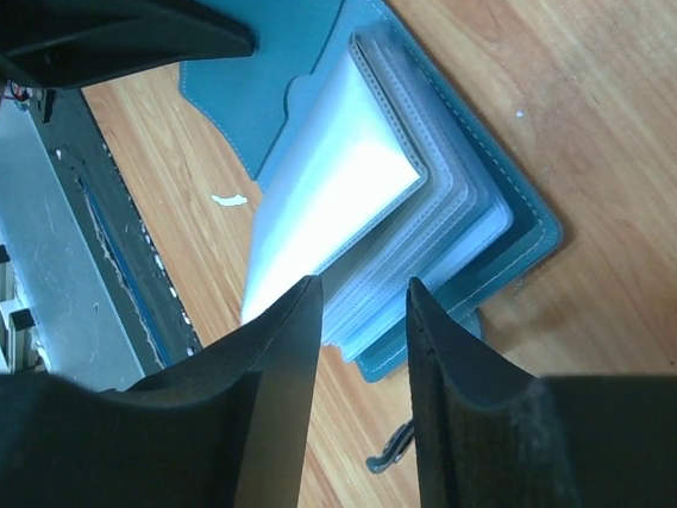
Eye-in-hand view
Q: You're trying to reach the wallet seen at <401, 199>. Move left or right?
A: right
Q: What is the distance that the fingertips are from the small white scrap seen at <232, 201>, in inches?
A: 4.8 in
Q: How far to go forward till I'm level with the wallet seen at <401, 199>, in inches?
A: 0.4 in
